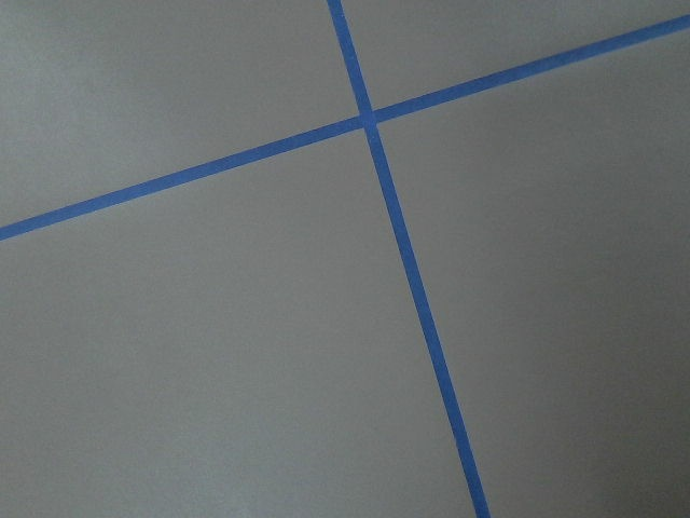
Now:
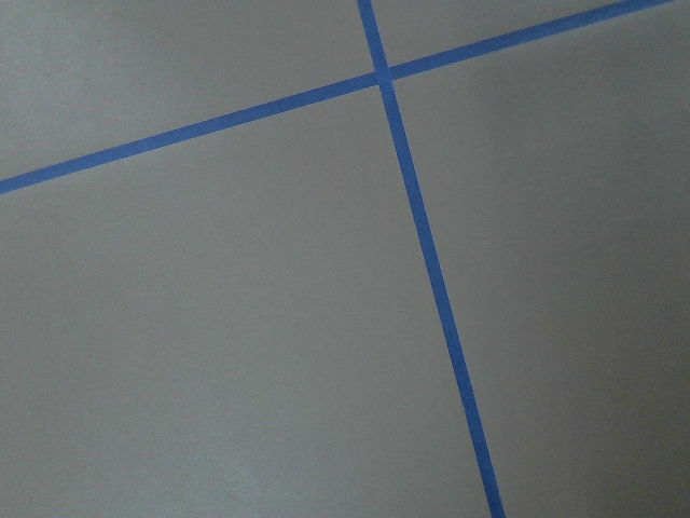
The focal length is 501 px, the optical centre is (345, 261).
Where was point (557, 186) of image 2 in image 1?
[538, 220]
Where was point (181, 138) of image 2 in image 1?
[175, 183]
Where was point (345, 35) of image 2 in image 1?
[330, 80]
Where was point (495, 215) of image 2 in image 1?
[479, 249]
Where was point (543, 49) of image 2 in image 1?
[520, 90]
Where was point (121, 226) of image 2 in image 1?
[118, 268]
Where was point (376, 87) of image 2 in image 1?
[361, 130]
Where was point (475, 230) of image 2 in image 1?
[461, 264]
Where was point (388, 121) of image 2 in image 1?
[374, 162]
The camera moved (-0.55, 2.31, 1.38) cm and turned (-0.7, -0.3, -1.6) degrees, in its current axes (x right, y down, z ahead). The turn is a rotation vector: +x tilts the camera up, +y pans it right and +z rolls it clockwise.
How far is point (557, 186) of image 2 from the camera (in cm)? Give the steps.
Match in image 1: (538, 220)
Lens distortion: small
With the camera's turn undone = (538, 220) rotated by (0.7, 0.3, 1.6) degrees = (542, 219)
Shift in y = 219 - 186 = 33 px
Pixels from centre = 219 - 261 = -42 px
Depth = (focal length * move down - pixels from centre * move ahead) / shift = (501 * 2.31 - (-42) * 1.38) / 33 = (1157.31 - (-57.96)) / 33 = 1215.27 / 33 = 36.8 cm
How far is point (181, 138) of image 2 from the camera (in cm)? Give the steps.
Match in image 1: (175, 183)
Lens distortion: small
With the camera's turn undone = (175, 183) rotated by (0.7, 0.3, 1.6) degrees = (180, 172)
Shift in y = 172 - 138 = 34 px
Pixels from centre = 172 - 261 = -89 px
Depth = (focal length * move down - pixels from centre * move ahead) / shift = (501 * 2.31 - (-89) * 1.38) / 34 = (1157.31 - (-122.82)) / 34 = 1280.13 / 34 = 37.7 cm
